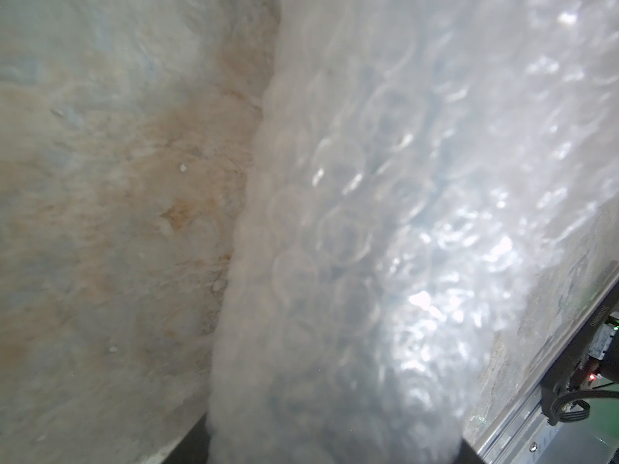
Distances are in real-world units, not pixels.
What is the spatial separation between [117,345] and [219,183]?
2.03 inches

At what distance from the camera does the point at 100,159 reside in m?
0.066

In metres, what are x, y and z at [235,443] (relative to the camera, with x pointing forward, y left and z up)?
(0.061, 0.017, -0.046)

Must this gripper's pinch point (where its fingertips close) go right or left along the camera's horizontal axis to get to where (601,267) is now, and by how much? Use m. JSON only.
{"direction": "right", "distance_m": 0.290}

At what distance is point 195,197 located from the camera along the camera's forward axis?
76 millimetres

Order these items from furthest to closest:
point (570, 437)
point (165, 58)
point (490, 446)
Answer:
1. point (570, 437)
2. point (490, 446)
3. point (165, 58)

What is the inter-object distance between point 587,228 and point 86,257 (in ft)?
1.036

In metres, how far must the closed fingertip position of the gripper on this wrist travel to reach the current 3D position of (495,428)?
0.224

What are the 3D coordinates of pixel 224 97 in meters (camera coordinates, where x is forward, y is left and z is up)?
(0.074, 0.023, 0.035)

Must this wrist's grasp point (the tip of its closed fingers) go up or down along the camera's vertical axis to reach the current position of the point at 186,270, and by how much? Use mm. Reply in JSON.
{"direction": "up", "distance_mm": 41}

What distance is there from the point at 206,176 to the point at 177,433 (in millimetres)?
80

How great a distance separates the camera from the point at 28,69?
0.189ft

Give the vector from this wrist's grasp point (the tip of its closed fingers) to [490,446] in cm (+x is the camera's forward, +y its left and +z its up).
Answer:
(12.1, -15.4, -12.6)

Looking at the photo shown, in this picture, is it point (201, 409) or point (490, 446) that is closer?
point (201, 409)

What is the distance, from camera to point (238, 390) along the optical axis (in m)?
0.065

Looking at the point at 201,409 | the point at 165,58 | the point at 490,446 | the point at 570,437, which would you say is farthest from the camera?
the point at 570,437

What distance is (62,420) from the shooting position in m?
0.075

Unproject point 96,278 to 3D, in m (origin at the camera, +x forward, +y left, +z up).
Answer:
(0.071, 0.055, -0.011)

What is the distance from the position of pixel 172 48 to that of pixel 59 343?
0.076 meters

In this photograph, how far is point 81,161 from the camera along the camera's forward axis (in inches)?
2.55

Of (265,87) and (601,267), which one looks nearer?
(265,87)

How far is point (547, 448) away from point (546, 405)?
4.16 inches

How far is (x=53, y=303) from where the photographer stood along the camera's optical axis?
6.9 cm

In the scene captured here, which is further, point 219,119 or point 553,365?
point 553,365

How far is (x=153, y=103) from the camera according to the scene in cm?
6.8

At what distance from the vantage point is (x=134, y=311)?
0.251 ft
